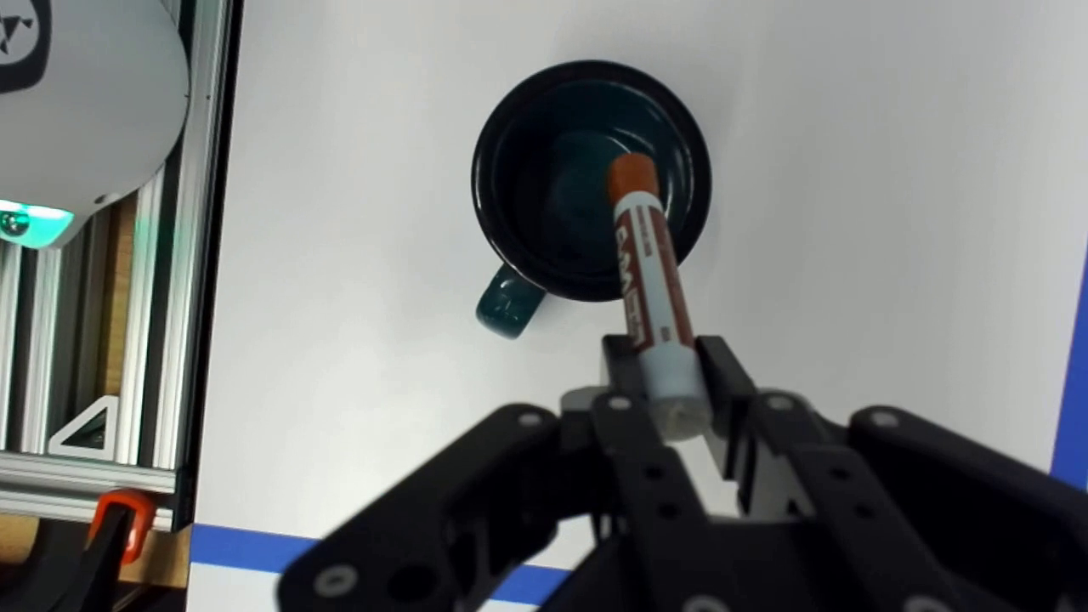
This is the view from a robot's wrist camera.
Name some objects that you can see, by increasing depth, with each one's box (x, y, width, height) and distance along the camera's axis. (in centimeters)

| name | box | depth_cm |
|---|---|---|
| dark green mug | [472, 60, 239, 278] | 34.3 |
| orange clamp | [88, 490, 69, 75] | 35.5 |
| white triangular bracket | [48, 395, 71, 66] | 36.2 |

